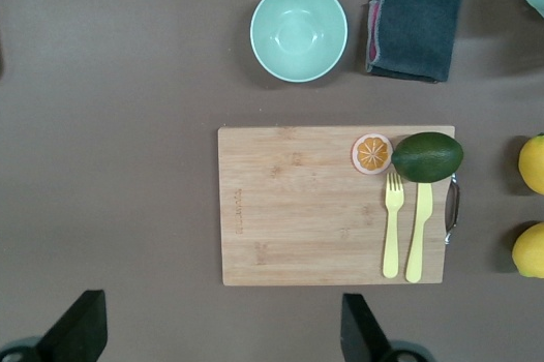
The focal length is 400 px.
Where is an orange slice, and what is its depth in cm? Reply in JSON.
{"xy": [371, 150], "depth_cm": 55.3}
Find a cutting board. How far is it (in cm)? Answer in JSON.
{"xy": [305, 217], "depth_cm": 57.8}
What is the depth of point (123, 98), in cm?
56.4
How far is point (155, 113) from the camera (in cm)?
56.7
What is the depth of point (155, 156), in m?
0.578
